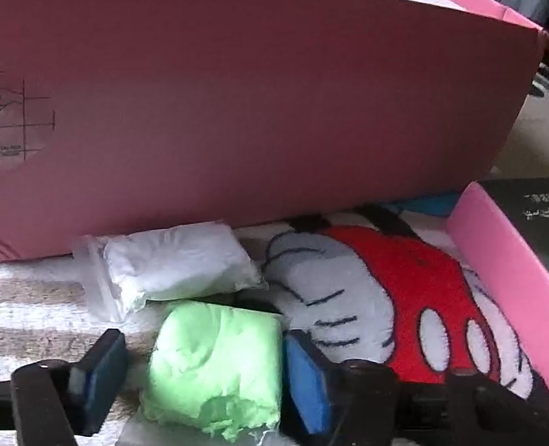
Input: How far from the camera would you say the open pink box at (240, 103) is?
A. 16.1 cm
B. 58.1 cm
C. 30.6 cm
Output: A
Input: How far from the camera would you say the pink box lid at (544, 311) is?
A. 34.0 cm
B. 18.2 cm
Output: B
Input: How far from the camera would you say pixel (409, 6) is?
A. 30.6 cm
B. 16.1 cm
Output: B
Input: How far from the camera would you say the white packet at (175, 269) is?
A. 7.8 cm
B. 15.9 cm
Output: B
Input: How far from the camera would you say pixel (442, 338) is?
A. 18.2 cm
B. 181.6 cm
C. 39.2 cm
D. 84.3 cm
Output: A
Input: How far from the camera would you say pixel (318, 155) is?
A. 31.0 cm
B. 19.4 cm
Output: B
